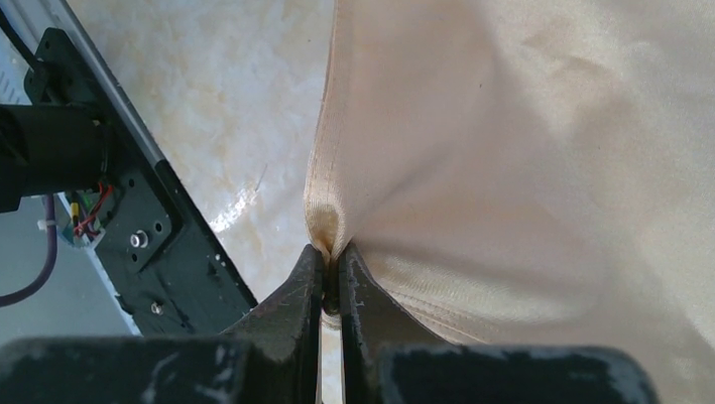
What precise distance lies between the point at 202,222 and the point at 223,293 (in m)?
0.051

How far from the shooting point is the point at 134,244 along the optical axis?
1.038 ft

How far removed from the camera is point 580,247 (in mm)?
189

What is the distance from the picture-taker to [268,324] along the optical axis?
0.081 metres

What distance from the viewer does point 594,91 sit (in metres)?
0.177

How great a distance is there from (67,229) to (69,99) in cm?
11.5

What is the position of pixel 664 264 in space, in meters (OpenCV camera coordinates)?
(0.123, 0.025, 0.177)

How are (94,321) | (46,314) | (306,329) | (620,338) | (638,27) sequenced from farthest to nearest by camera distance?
(46,314), (94,321), (620,338), (638,27), (306,329)

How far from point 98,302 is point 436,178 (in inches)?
12.63

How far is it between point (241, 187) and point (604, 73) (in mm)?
204

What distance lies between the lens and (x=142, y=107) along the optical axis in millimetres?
308

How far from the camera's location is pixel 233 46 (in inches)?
10.24

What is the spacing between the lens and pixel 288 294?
0.098 m

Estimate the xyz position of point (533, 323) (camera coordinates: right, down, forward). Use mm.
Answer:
(80, 55, 200)

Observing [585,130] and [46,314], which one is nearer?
[585,130]

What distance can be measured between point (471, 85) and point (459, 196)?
0.166 feet

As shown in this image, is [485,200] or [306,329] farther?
[485,200]

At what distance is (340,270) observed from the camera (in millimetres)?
119

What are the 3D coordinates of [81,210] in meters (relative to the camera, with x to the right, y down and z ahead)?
(-0.227, 0.007, 0.349)

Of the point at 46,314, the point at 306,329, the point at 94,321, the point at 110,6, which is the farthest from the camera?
the point at 46,314

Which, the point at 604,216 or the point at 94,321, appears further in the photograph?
the point at 94,321

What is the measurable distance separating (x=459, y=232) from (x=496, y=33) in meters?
0.089

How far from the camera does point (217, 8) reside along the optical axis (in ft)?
0.856
